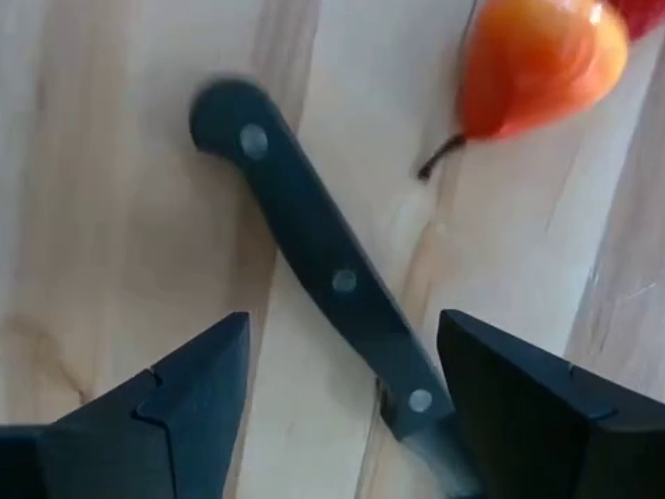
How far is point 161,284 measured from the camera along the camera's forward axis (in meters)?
0.115

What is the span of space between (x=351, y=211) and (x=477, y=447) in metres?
0.061

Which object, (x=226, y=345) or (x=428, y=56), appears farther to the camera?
(x=428, y=56)

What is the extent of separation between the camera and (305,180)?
103mm

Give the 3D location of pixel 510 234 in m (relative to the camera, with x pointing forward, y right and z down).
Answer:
(0.123, 0.048, -0.004)

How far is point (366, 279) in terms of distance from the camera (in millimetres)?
109

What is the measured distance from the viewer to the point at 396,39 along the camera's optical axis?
110mm

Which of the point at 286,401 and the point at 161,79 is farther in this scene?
the point at 286,401

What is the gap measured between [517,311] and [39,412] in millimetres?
136

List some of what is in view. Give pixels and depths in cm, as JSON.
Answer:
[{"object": "small orange-red toy pear", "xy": [538, 63], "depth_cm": 9.0}, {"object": "black-handled riveted knife", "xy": [322, 283], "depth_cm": 10.8}]

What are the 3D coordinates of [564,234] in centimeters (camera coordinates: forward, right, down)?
(12.5, 6.3, -0.4)

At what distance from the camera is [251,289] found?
118mm

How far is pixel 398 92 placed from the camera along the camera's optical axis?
112 mm

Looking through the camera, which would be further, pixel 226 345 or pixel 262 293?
pixel 262 293

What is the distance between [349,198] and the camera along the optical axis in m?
0.116

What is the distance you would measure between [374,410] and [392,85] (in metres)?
0.089

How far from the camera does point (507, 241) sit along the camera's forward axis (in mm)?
124

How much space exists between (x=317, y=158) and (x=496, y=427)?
72mm
